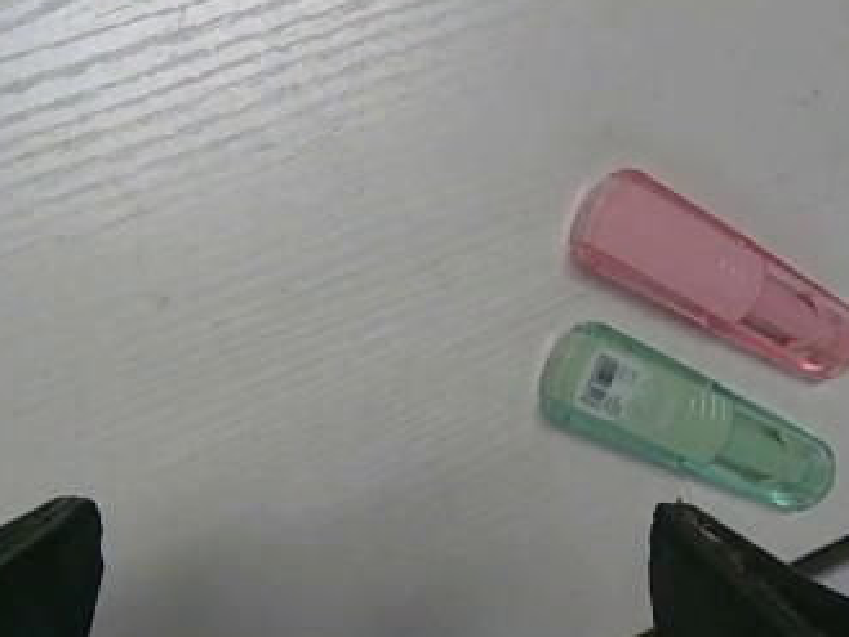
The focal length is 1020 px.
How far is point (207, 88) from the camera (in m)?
0.242
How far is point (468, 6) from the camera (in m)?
0.250
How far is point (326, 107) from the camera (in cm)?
24.7
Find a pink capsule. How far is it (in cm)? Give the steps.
Pixel: (641, 238)
Edge pixels: (699, 322), (742, 237)
Span in pixels = √((742 - 699)² + (322 - 237)²) = 95 px
True span ≈ 2.4 cm
Depth = focal length × true span / span in pixels = 1020 × 2.4 / 95 = 25.8 cm
